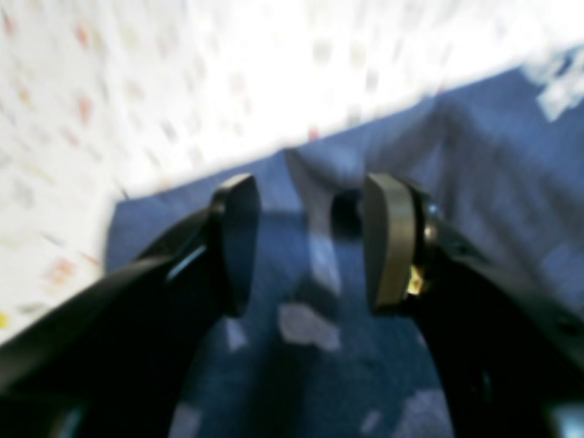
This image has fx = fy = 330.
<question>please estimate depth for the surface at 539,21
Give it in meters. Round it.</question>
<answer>Around 0.19 m.</answer>
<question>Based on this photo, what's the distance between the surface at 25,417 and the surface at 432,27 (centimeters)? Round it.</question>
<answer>Around 24 cm.</answer>
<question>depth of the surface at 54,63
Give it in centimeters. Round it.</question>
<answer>Around 24 cm.</answer>
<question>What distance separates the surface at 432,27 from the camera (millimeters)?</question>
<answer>Around 200 mm.</answer>
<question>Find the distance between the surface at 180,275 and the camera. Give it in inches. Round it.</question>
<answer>Around 3 in.</answer>
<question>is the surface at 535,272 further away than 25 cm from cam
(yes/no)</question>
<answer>No.</answer>
